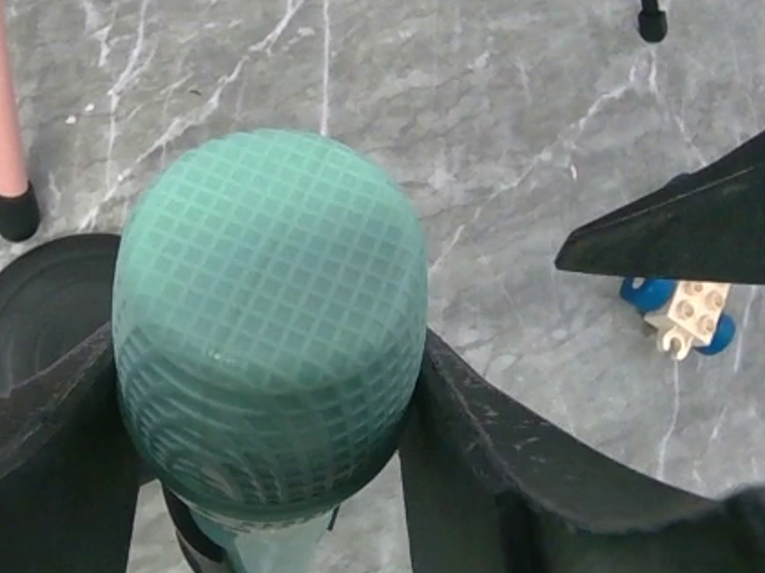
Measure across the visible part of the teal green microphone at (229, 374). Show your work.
Real span ≈ 4.0 cm
Endpoints: (118, 374), (417, 374)
Span in the image = 417 - 118 = 299 px
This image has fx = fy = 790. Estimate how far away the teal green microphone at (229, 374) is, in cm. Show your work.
Depth = focal length · real span / span in the image = 790 · 4.0 / 299 = 10.6 cm
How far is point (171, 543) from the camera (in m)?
0.351
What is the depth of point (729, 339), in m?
0.439
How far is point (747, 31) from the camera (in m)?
0.522
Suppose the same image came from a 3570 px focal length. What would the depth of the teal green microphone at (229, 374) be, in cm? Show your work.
Depth = focal length · real span / span in the image = 3570 · 4.0 / 299 = 47.8 cm
